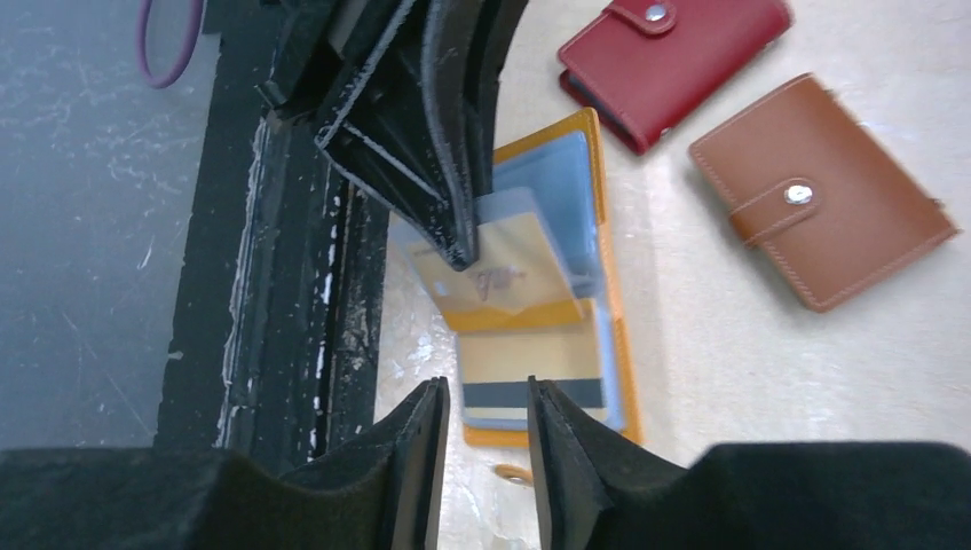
Lateral offset, tool tip to the brown wallet at (827,203)? In centimetres, please. right: 16.2
How much farther forward along the gripper's pointing direction is the brown wallet at (827,203) than the fingertips? In centimetres, please. 11.2
Looking at the image, is the dark red wallet at (658,50) situated on the gripper's left or right? right
